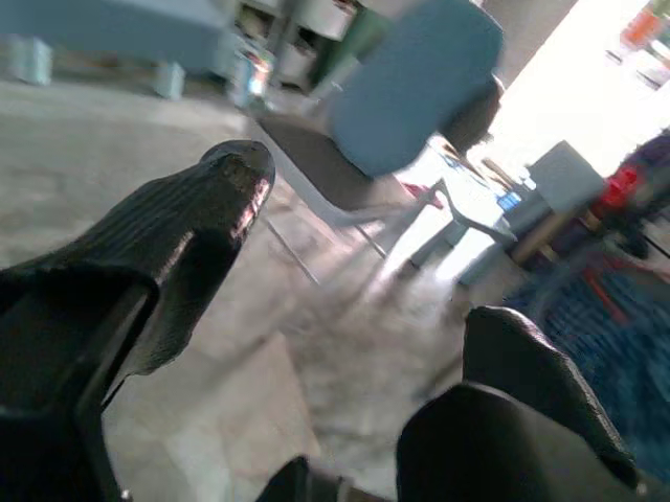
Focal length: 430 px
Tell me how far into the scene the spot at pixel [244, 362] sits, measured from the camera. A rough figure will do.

39 inches

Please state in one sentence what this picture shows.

The picture shows a blurry, tilted view of a room with a blue-grey chair on a pale floor, seen past the black fingers of a gripper.

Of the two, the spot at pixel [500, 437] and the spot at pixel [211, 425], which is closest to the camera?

the spot at pixel [500, 437]

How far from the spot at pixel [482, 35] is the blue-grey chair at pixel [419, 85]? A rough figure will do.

6 inches

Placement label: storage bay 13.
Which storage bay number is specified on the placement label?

The label specifies storage bay 13.

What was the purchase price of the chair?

The price of the chair cannot be determined from the photo.

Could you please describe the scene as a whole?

The view is tilted and somewhat blurred, with dark gripper parts in the foreground above a pale, slightly reflective floor. A chair with a blue-grey backrest and thin legs stands beyond them, with assorted clutter around it. Bright light comes from the upper right, and a dark blue patterned material lies at the right edge.

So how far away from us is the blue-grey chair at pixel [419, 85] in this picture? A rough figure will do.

37 inches

